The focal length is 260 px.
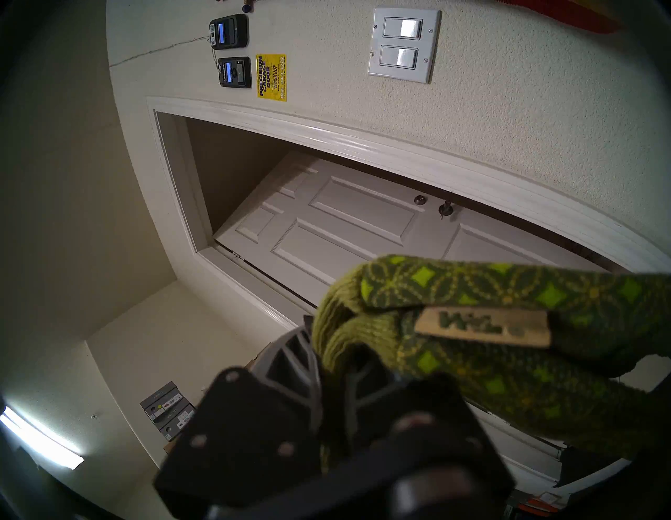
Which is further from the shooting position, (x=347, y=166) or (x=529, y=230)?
(x=347, y=166)

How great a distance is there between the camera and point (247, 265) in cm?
139.2

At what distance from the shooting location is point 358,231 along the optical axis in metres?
1.302

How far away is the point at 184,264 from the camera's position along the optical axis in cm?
172.3

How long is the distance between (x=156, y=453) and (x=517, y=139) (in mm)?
1957

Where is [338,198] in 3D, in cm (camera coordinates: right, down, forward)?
(2.8, -33.9, 143.4)

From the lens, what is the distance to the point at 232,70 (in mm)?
583

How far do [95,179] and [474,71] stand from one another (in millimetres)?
1912

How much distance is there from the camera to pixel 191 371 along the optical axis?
1.548 m

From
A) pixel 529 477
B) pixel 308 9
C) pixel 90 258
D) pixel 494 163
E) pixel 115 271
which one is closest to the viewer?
pixel 494 163

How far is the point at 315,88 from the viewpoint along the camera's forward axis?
0.498 metres

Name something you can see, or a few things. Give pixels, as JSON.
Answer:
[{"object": "olive-green patterned gloves", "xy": [508, 326]}]

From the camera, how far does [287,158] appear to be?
168.4 centimetres

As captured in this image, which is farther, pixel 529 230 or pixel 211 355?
pixel 211 355

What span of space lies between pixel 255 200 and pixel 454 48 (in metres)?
1.404

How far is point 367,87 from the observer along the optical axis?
1.435ft

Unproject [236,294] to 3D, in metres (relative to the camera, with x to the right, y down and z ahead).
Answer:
(-0.534, 0.197, 1.376)

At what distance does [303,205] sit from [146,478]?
8.644ft
